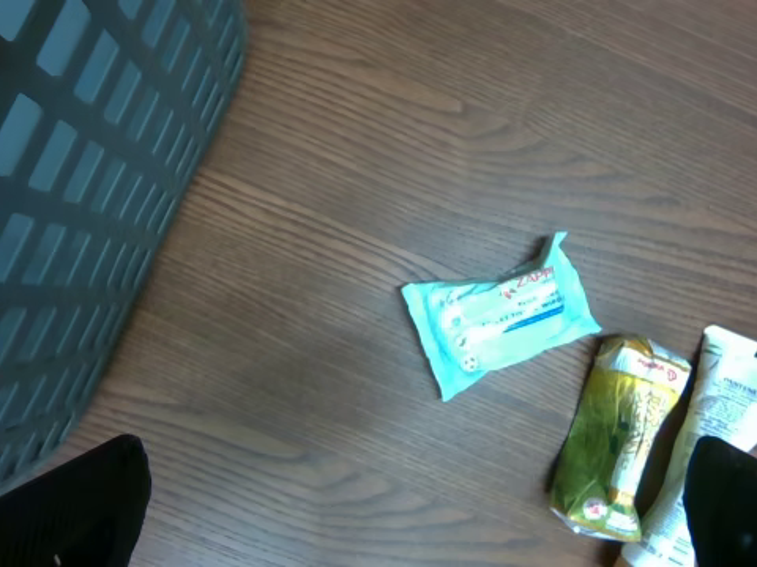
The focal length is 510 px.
> my fingertips and the grey slatted basket at column 68, row 92, less than 30 centimetres apart? True or false?
true
> Test item: indicate whether the teal packet at column 489, row 323 is located left or right of the gripper.
right
> would 30 centimetres of forward travel leave the gripper short of the green snack packet at column 639, row 375
True or false?
false
> Robot self-check: advance 50 centimetres in gripper direction; still short of the teal packet at column 489, row 323? True or false?
false
